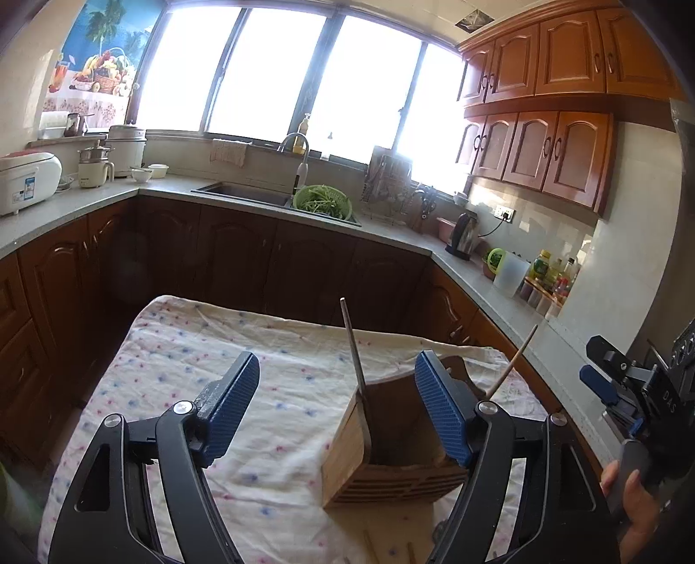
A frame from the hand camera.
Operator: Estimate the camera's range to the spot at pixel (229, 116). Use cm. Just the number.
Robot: 147.4
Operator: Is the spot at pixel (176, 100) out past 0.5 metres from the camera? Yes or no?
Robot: Yes
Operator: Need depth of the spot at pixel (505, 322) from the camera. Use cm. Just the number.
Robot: 67.0
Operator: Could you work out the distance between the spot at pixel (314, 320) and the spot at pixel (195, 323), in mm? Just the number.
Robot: 943
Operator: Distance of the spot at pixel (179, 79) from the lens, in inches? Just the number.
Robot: 49.5
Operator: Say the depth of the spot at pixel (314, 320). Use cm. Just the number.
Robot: 133.0
